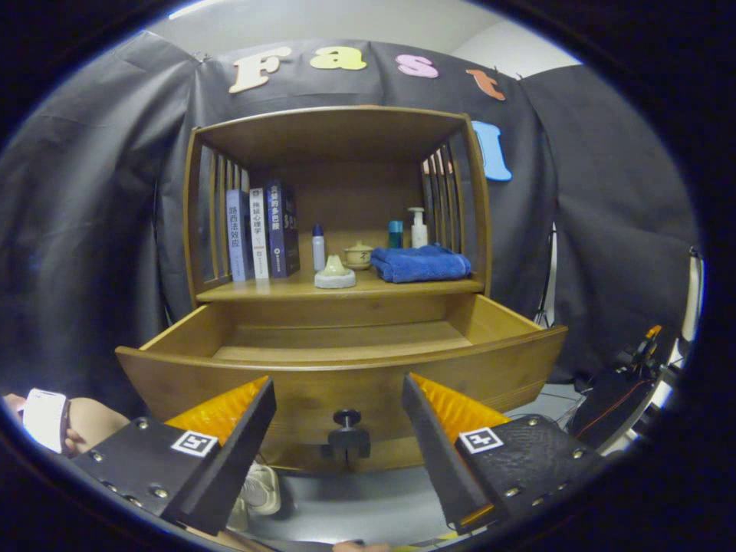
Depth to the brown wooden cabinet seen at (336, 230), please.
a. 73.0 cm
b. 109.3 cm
a
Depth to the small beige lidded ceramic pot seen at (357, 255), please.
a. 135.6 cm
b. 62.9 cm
b
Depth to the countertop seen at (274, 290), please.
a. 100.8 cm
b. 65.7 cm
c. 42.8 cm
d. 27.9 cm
c
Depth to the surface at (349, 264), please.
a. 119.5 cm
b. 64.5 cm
b
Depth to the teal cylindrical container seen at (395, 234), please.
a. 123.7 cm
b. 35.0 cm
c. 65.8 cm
c
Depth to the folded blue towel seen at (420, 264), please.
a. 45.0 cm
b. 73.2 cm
a
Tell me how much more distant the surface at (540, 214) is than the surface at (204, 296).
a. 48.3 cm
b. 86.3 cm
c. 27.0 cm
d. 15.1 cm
a
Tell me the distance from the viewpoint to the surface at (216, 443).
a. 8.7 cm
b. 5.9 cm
b
